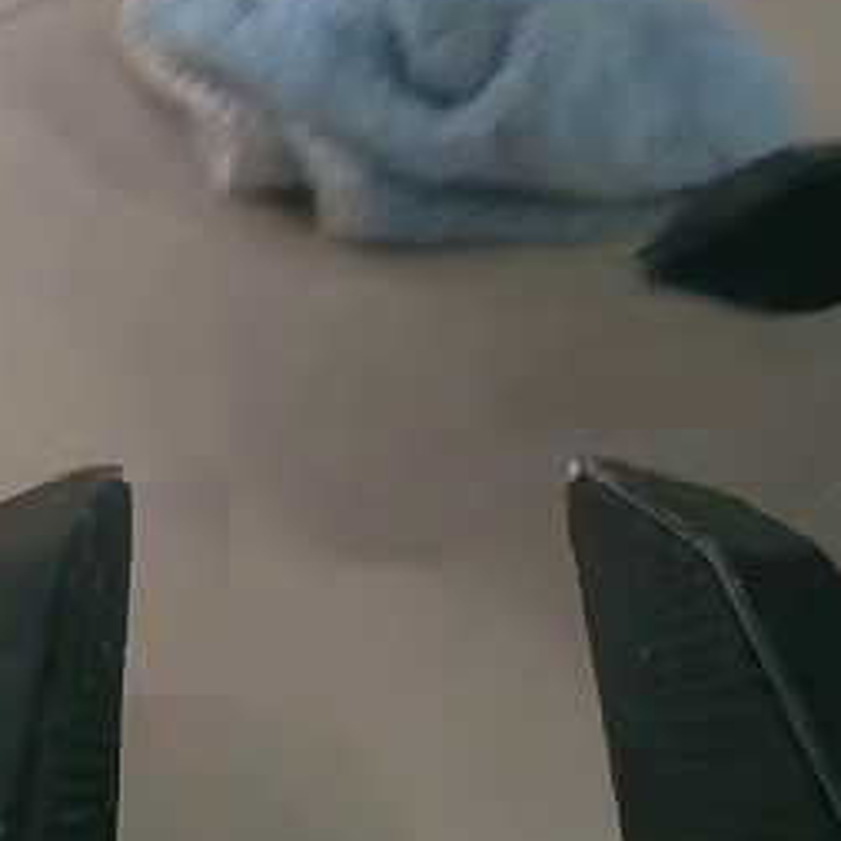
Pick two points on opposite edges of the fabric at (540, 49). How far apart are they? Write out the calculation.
True size ≈ 14.1 cm
Edges: (137, 49), (762, 49)
Size in pixels = 762 - 137 = 625 px
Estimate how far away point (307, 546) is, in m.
0.205
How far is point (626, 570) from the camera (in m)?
0.091
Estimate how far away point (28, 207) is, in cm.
25.5
